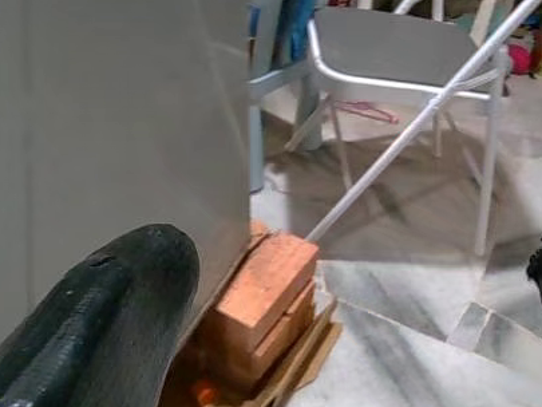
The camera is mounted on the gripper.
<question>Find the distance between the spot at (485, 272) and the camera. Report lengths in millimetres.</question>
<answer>Approximately 1161 mm.</answer>
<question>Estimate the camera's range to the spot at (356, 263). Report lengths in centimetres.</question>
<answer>Approximately 116.6 cm.</answer>
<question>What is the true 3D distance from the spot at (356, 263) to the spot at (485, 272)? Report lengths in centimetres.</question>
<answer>Approximately 28.9 cm.</answer>
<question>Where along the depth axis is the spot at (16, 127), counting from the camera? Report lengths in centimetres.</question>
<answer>Approximately 38.7 cm.</answer>
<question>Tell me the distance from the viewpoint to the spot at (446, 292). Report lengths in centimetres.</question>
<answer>Approximately 111.1 cm.</answer>
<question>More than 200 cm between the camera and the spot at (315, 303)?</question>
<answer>No.</answer>
